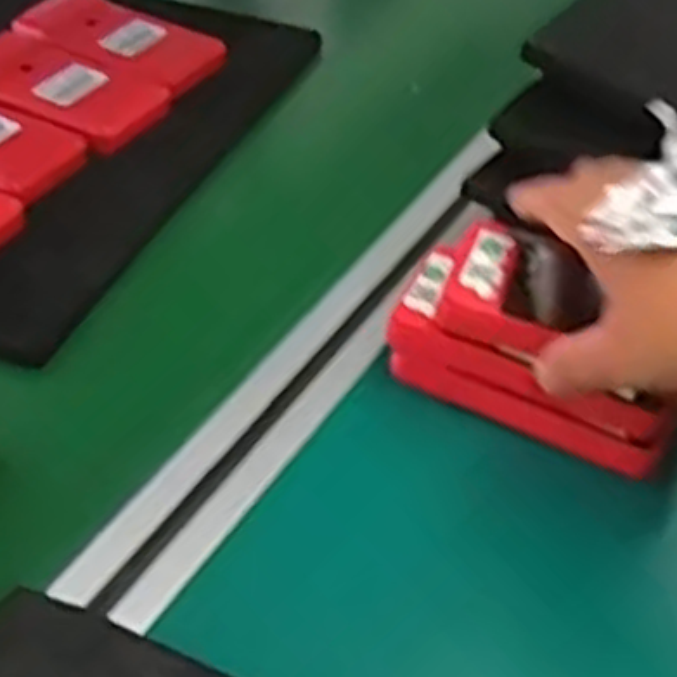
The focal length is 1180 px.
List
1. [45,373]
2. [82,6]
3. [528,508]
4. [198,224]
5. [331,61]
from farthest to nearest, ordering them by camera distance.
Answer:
1. [331,61]
2. [82,6]
3. [198,224]
4. [45,373]
5. [528,508]

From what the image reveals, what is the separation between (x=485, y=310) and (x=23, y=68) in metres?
0.345

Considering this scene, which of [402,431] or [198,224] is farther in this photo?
[198,224]

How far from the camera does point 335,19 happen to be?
5.155ft

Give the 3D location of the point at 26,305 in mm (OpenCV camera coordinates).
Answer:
(-142, -15, 532)

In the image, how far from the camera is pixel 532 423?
19.33 inches

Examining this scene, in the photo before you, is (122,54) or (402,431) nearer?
(402,431)

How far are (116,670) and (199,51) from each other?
1.454ft

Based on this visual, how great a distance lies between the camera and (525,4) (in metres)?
1.646

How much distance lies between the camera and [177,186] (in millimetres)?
643

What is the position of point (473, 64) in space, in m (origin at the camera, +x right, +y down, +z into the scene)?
(0.185, -0.376, 1.648)

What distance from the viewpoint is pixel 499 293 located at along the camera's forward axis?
48.4cm

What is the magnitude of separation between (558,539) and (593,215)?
129 mm

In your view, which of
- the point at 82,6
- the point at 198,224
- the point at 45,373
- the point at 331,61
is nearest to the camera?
the point at 45,373

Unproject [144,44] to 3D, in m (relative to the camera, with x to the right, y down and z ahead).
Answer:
(-0.117, -0.177, 0.712)

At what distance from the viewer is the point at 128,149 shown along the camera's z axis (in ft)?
2.053

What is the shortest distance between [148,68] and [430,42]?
100.0 centimetres

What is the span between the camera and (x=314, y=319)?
56.4cm

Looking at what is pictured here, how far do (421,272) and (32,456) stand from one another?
188 mm

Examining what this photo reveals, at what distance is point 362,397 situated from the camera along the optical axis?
0.483 metres

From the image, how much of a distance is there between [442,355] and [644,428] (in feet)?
0.286

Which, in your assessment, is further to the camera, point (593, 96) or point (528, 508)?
point (593, 96)

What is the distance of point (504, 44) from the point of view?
1649mm
